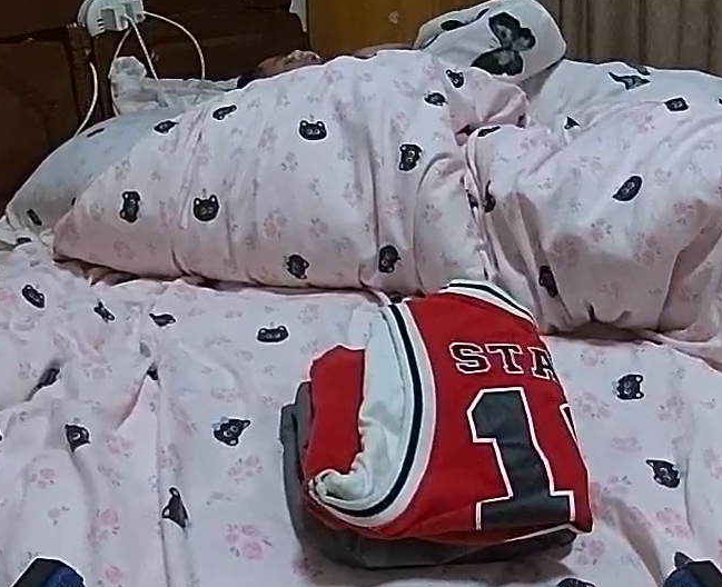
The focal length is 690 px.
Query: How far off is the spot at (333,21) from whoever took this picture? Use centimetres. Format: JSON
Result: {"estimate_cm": 185.9}
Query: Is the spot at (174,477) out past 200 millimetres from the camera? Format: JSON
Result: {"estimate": true}
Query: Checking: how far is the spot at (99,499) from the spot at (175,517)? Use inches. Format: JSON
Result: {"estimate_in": 2.2}
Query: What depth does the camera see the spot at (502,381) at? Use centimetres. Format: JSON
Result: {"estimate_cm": 44.3}
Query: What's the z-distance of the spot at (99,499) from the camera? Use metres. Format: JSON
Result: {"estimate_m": 0.407}
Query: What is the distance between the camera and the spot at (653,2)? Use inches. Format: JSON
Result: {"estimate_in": 75.4}
